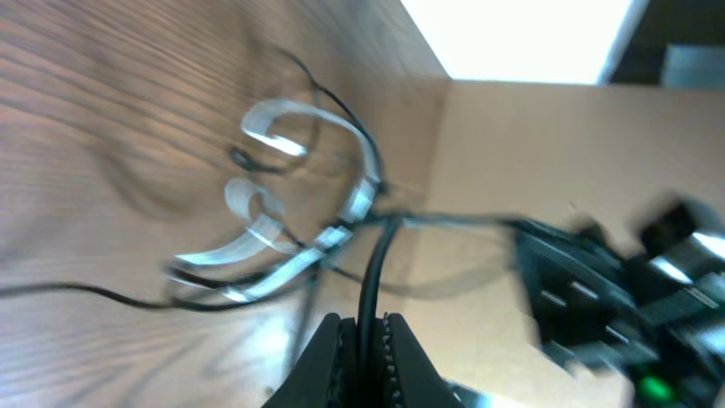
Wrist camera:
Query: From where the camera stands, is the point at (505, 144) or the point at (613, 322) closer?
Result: point at (613, 322)
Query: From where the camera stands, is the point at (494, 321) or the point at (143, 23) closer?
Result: point at (143, 23)
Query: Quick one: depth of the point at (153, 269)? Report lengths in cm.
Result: 32.6
